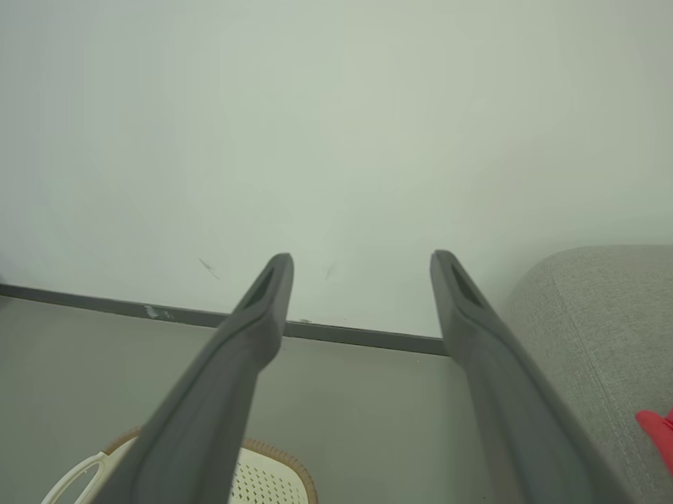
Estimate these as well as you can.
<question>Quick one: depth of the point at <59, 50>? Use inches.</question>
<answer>19.5 in.</answer>
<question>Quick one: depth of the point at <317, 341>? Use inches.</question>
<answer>28.0 in.</answer>
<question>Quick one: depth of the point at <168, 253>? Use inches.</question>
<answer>26.8 in.</answer>
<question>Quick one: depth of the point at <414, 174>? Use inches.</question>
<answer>18.4 in.</answer>
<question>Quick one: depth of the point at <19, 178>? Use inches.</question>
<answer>26.2 in.</answer>
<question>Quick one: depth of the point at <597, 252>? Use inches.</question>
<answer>14.6 in.</answer>
